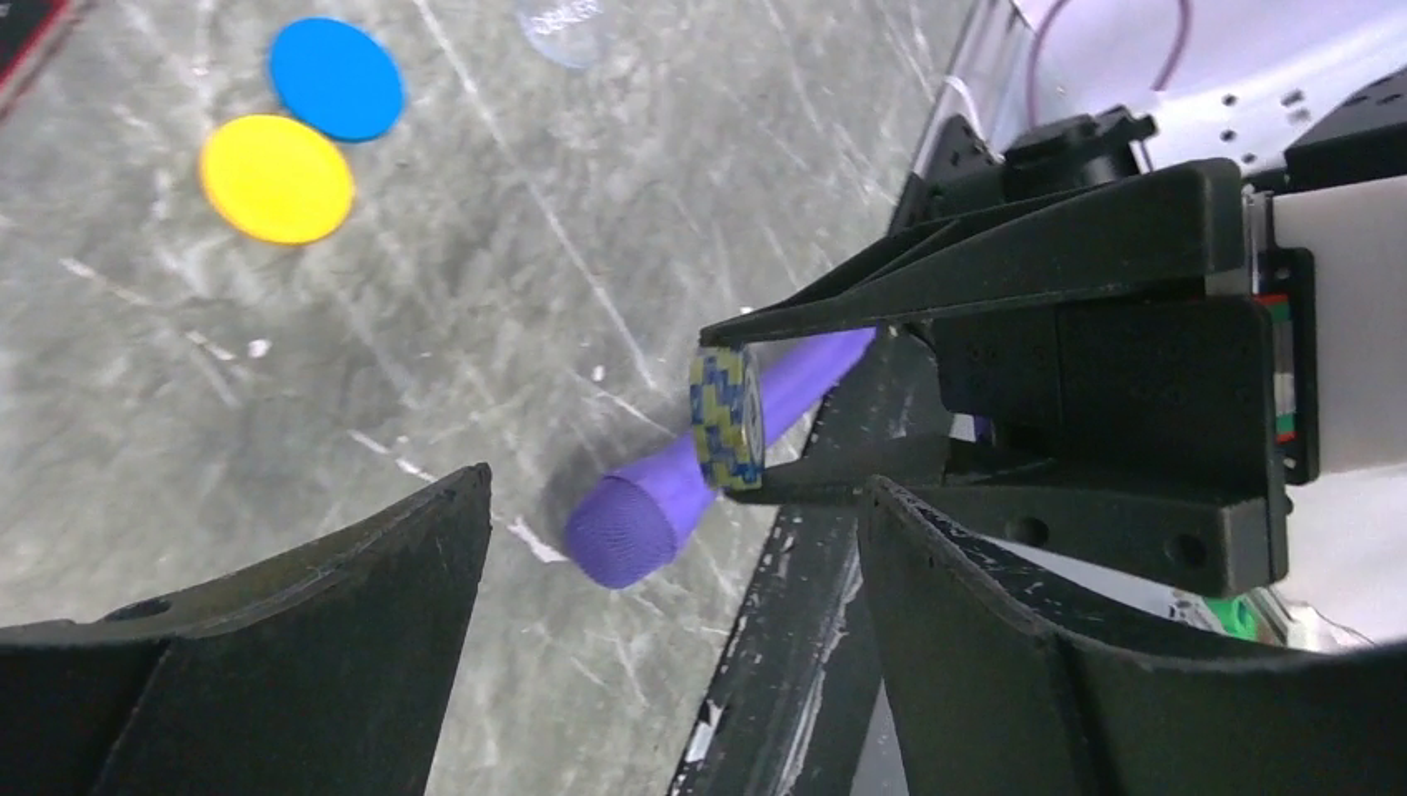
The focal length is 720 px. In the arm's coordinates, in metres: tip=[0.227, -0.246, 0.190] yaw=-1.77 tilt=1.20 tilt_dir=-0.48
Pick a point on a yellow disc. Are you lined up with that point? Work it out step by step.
Yellow disc: pixel (276, 174)
Going straight down, the gripper lands at: (426, 521)
Offset right in the image ≈ -0.071 m
Offset up in the image ≈ 0.125 m
Image right, in the arm's axes = (cos(yaw), sin(yaw)) = (cos(-1.77), sin(-1.77)) = (-0.198, -0.980)
Image up, in the arm's axes = (-sin(yaw), cos(yaw)) = (0.980, -0.198)
Move = offset right · image right + offset up · image up = -0.071 · (-0.198, -0.980) + 0.125 · (0.980, -0.198) = (0.137, 0.045) m
Target = tip + move = (0.227, -0.246) + (0.137, 0.045) = (0.364, -0.201) m
Distance to move = √(0.137² + 0.045²) = 0.144 m
Lined up (within 0.02 m)? 0.144 ≥ 0.02, so no
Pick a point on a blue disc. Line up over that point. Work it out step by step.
Blue disc: pixel (334, 73)
Going straight down, the gripper lands at: (426, 521)
Offset right in the image ≈ -0.058 m
Offset up in the image ≈ 0.175 m
Image right, in the arm's axes = (cos(yaw), sin(yaw)) = (cos(-1.77), sin(-1.77)) = (-0.198, -0.980)
Image up, in the arm's axes = (-sin(yaw), cos(yaw)) = (0.980, -0.198)
Move = offset right · image right + offset up · image up = -0.058 · (-0.198, -0.980) + 0.175 · (0.980, -0.198) = (0.183, 0.022) m
Target = tip + move = (0.227, -0.246) + (0.183, 0.022) = (0.410, -0.224) m
Distance to move = √(0.183² + 0.022²) = 0.184 m
Already lined up (within 0.02 m)? 0.184 ≥ 0.02, so no
